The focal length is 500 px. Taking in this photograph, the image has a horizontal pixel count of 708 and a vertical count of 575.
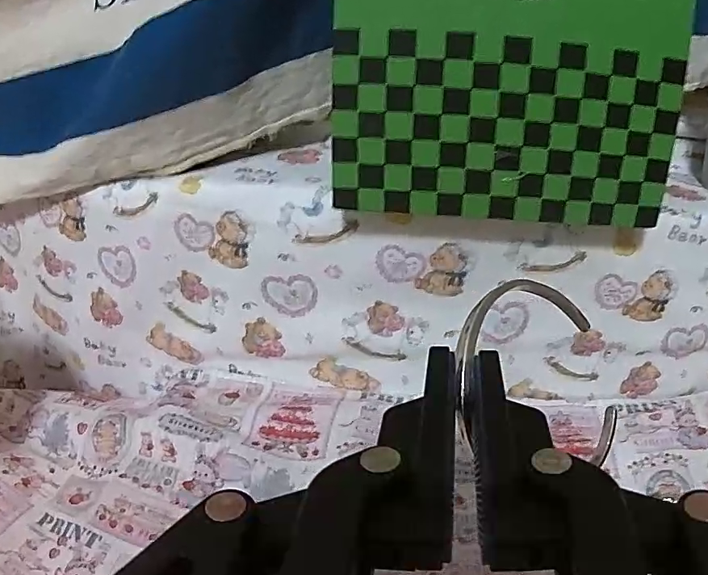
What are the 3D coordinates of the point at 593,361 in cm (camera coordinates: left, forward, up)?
(-15.9, 30.4, -5.3)

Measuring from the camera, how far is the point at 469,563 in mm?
215

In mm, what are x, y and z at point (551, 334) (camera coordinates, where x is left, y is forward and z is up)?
(-125, 299, -32)

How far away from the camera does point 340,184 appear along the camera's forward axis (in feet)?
0.818

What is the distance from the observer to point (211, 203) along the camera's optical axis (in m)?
0.296

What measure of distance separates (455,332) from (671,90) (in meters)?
0.193

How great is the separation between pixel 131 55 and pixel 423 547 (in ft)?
0.998

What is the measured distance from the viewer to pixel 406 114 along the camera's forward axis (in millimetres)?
223

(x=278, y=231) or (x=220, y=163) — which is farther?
(x=220, y=163)

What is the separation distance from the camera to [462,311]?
0.992 ft

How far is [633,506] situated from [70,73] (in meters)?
0.374

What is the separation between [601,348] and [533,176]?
0.142 m

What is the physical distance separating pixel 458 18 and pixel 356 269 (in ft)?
0.511

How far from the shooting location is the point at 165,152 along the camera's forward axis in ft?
0.980

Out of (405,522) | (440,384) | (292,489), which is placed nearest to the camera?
(405,522)

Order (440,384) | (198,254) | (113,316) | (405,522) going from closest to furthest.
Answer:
(405,522)
(440,384)
(198,254)
(113,316)

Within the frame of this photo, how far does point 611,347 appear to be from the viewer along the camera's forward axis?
297 mm

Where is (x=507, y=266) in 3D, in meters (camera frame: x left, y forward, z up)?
(-0.089, 0.280, 0.012)

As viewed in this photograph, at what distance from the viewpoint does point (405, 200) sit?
24.7 centimetres

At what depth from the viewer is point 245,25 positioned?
0.862 feet

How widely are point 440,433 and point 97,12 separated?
0.347 m

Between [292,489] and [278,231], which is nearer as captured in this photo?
[292,489]

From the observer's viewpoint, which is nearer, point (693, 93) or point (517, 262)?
point (517, 262)
